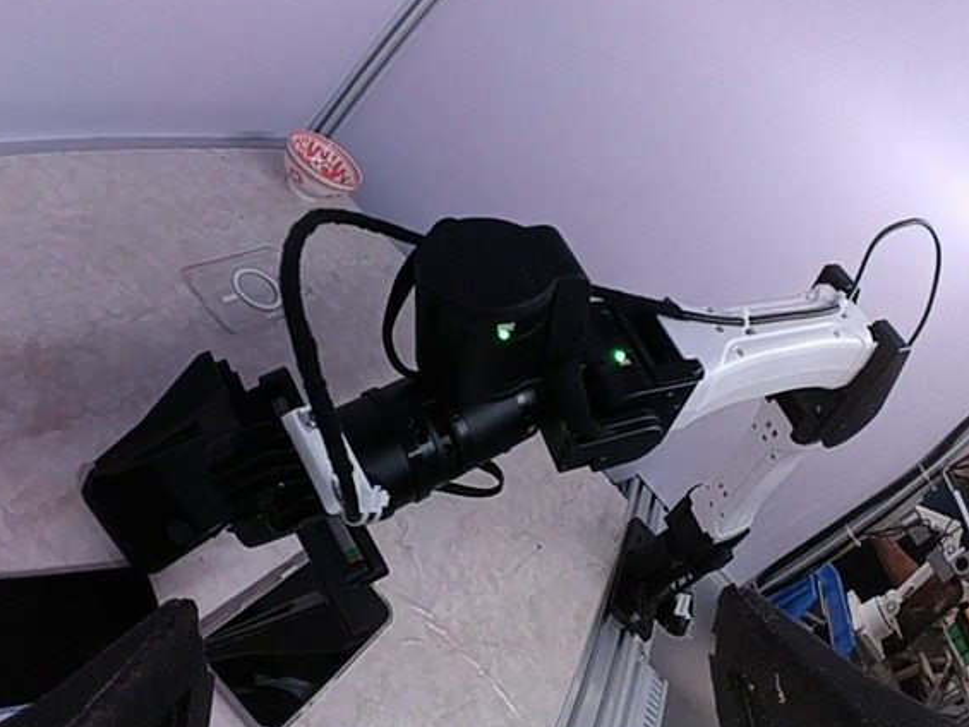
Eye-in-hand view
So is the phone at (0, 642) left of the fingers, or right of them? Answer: left
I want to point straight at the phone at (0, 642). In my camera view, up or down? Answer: down
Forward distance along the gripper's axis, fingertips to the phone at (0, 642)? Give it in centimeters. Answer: roughly 7.0 cm
